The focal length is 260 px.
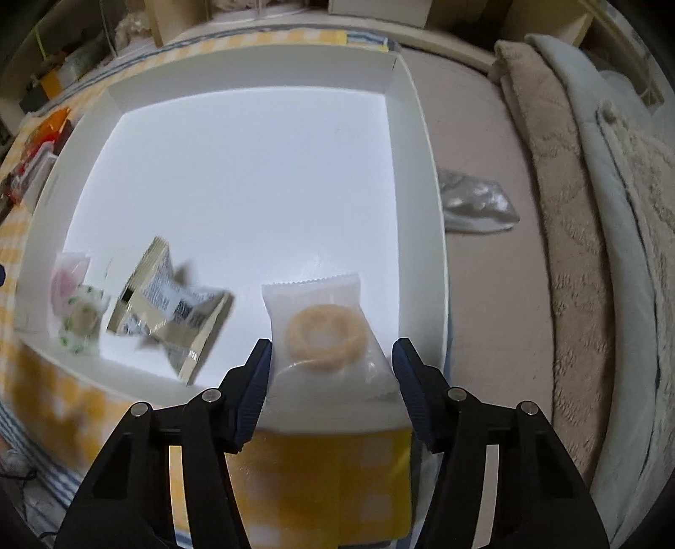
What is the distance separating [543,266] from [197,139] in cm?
33.4

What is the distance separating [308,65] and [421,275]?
0.660ft

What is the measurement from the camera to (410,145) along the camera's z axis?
147 mm

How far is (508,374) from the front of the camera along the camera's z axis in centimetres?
16.5

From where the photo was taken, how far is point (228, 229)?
0.15 metres

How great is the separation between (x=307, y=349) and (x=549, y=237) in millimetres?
245

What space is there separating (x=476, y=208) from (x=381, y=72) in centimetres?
14.5

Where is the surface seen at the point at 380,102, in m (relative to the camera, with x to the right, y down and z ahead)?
(0.043, -0.156, 0.194)

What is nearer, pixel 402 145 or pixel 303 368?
pixel 303 368

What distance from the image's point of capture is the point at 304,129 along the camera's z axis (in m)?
0.18

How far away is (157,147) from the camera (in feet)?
0.56

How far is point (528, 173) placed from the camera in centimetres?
22.3

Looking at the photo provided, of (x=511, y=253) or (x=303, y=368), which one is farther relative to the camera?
(x=511, y=253)

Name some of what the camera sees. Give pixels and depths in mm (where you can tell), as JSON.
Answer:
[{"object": "cream wrapper", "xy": [168, 304], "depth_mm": 115}, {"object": "ring-cookie packet", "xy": [322, 333]}]

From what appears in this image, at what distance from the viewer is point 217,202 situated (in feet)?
0.52

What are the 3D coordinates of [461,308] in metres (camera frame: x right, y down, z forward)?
(0.096, 0.024, 0.176)

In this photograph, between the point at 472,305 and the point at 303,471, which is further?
the point at 472,305

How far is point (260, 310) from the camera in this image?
5.71 inches
